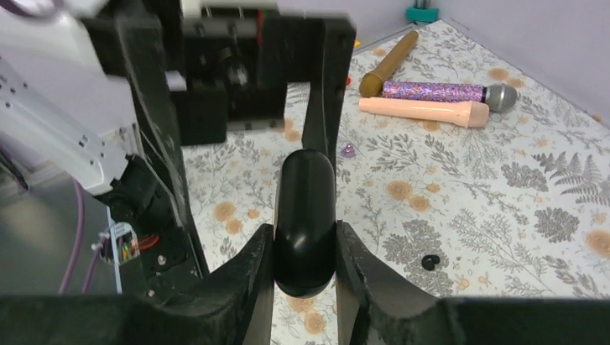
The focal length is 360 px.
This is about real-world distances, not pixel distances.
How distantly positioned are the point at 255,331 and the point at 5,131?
50.4 cm

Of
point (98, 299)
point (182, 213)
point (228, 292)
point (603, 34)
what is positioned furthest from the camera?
point (603, 34)

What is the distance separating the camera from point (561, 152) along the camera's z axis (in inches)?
23.51

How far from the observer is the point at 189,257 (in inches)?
23.12

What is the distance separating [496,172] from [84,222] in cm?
73.9

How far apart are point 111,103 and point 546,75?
2.927 feet

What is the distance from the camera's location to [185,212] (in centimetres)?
22.0

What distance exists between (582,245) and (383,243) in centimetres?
27.4

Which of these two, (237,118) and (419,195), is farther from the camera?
(419,195)

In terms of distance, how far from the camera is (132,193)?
53.2 cm

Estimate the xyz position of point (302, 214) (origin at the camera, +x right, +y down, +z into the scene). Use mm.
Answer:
(-1, 16, 135)

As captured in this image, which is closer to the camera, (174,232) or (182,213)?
(182,213)

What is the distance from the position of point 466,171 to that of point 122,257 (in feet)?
1.973

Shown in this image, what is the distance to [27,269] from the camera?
0.629 meters

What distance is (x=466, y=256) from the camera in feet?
1.686

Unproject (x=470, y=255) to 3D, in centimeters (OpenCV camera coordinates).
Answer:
(23.8, 11.9, 51.3)

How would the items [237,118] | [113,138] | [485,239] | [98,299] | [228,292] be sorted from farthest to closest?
[113,138] → [485,239] → [237,118] → [228,292] → [98,299]

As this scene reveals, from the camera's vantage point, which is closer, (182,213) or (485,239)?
(182,213)

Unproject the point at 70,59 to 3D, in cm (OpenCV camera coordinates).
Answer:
(-21.5, -10.4, 33.5)

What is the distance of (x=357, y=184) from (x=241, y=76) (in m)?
0.400

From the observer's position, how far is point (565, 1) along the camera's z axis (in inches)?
23.95

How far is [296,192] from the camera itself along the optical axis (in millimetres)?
142

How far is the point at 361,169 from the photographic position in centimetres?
64.4
